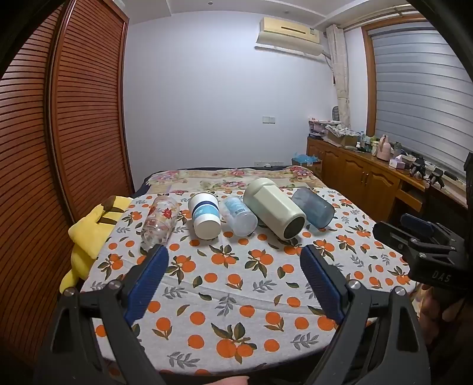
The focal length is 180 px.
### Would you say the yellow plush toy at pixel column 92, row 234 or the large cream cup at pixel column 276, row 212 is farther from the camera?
the yellow plush toy

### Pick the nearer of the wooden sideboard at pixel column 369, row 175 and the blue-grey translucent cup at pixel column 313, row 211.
the blue-grey translucent cup

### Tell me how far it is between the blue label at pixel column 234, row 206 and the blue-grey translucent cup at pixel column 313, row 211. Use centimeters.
17.9 cm

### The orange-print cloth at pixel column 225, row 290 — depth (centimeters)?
24.8 cm

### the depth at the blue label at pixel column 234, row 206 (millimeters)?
372 mm

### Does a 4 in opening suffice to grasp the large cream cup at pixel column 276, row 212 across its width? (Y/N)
Y

